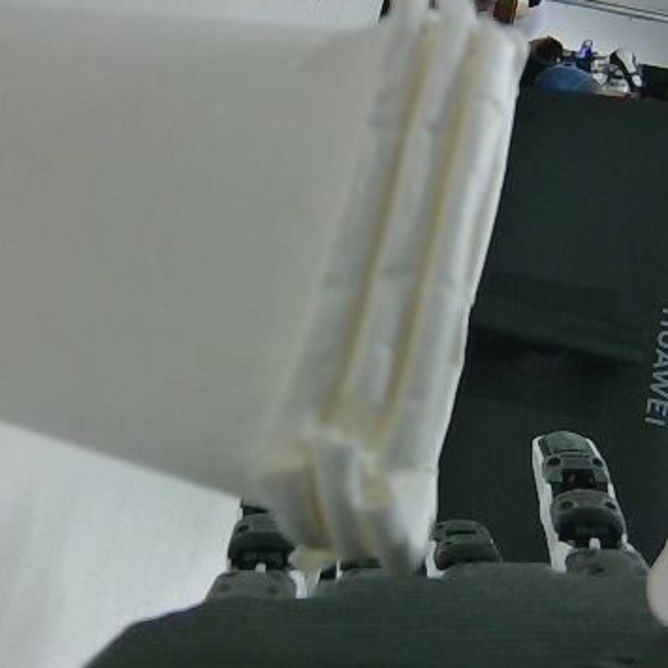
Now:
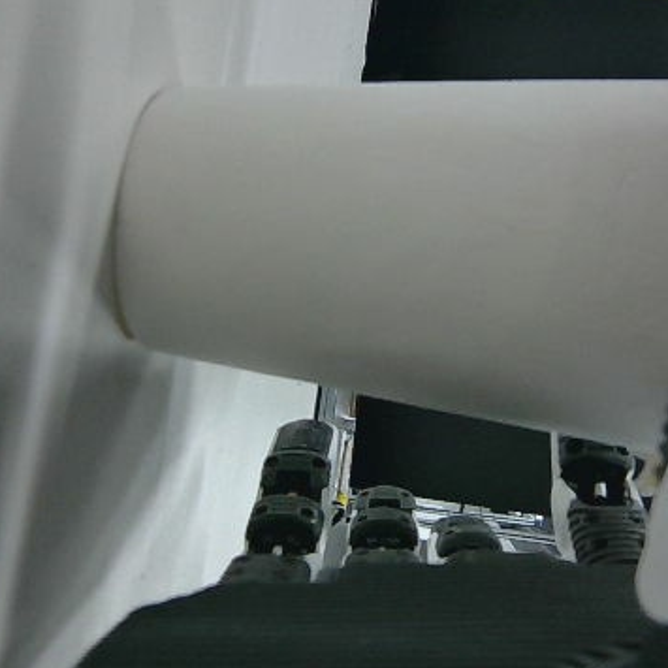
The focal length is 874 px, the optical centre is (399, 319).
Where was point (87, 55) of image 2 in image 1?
out of view
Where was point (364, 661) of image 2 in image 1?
on the gripper
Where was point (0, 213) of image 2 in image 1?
out of view
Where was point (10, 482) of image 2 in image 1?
out of view
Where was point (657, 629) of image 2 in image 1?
on the gripper
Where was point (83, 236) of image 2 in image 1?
out of view
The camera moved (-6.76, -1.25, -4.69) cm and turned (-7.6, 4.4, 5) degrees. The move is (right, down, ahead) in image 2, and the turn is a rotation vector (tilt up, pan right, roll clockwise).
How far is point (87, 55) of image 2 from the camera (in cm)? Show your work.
In image 1: out of view, so can't triangulate
Estimated depth ≈ 12.7 cm
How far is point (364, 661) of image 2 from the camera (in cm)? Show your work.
In image 1: it moves with the camera, so can't triangulate
Estimated depth ≈ 8.4 cm
